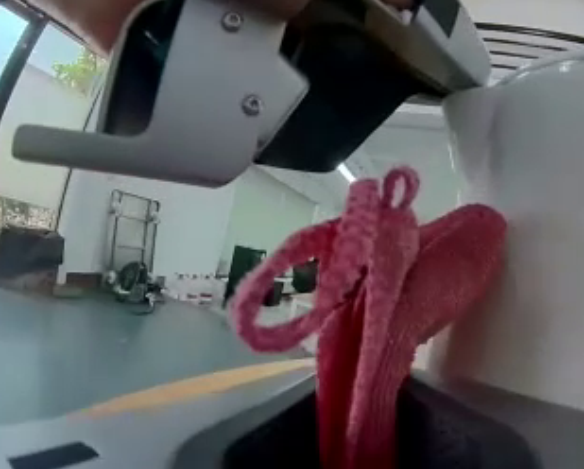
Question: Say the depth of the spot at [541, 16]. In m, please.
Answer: 1.969

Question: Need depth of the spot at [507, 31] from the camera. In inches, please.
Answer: 82.1

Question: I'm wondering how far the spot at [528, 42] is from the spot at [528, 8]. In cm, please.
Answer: 66.6

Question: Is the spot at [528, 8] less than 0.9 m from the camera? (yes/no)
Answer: No

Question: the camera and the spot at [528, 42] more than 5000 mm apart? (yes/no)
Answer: No

